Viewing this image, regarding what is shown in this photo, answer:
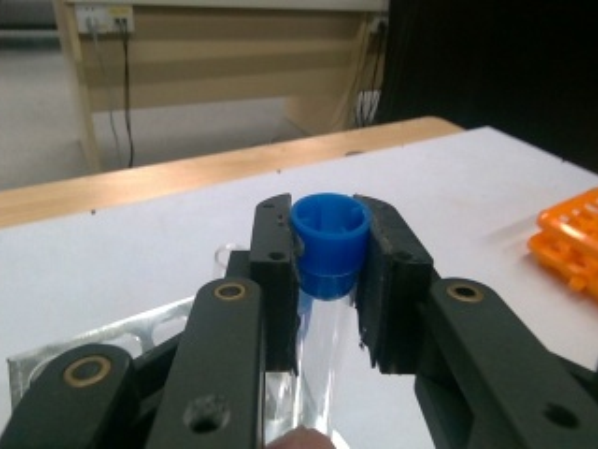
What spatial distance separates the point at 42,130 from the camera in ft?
6.483

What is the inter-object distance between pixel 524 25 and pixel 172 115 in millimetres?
1721

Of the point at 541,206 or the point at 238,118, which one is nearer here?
the point at 541,206

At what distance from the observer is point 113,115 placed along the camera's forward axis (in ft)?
4.789

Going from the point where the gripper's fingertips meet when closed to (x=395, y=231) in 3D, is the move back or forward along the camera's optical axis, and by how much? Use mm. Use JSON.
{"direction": "back", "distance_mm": 19}

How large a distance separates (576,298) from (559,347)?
6.7cm

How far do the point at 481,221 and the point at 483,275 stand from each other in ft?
0.303

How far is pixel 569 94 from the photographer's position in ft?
3.654

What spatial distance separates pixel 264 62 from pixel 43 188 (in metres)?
1.373

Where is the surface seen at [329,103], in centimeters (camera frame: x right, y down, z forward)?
(15.0, -59.9, 202.6)

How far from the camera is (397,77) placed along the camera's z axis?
1.487 metres

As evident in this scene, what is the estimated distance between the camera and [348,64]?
6.082 ft

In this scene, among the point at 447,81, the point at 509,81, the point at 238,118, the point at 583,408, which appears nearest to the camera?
the point at 583,408

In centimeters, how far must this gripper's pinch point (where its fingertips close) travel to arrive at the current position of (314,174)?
35.8

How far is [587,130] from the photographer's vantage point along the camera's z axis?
3.567ft

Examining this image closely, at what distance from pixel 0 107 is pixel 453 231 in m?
2.610

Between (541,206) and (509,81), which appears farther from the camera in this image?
(509,81)

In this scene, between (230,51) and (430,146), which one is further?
(230,51)

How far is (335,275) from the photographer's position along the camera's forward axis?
0.095 metres

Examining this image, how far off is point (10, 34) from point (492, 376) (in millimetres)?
4591

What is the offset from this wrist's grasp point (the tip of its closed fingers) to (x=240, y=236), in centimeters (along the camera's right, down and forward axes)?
(-5.7, 0.9, 24.4)

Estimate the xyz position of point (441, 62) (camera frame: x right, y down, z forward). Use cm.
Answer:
(50.0, -56.7, 144.3)

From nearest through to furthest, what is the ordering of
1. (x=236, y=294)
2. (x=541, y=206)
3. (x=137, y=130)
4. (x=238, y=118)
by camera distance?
(x=236, y=294), (x=541, y=206), (x=137, y=130), (x=238, y=118)

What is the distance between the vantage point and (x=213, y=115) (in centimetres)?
231.3

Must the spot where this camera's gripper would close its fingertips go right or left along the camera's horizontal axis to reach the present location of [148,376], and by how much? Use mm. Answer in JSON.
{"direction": "left", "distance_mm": 30}

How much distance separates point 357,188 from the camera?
17.81 inches

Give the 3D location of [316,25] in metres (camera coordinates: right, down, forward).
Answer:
(0.071, -0.815, 1.660)
